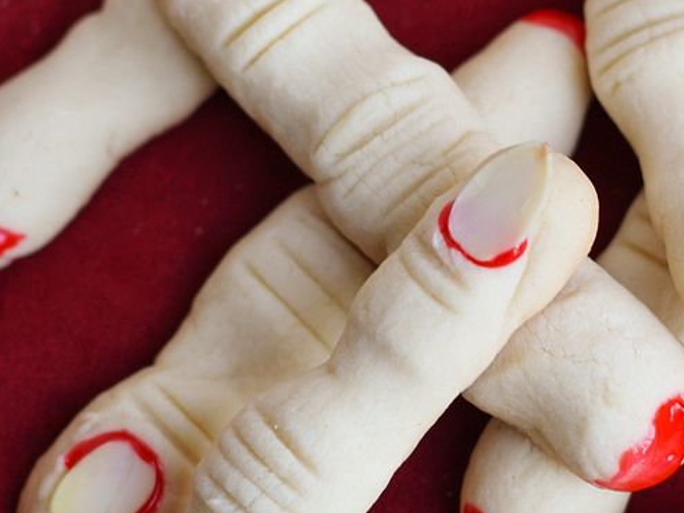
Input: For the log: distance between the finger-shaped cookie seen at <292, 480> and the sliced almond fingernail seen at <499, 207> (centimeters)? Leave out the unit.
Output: 4.4
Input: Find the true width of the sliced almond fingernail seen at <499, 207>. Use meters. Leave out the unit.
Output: 0.010
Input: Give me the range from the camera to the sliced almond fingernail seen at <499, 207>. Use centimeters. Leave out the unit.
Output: 31.3
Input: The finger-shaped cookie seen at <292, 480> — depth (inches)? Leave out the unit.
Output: 12.6
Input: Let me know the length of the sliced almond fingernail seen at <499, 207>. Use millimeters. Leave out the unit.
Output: 17
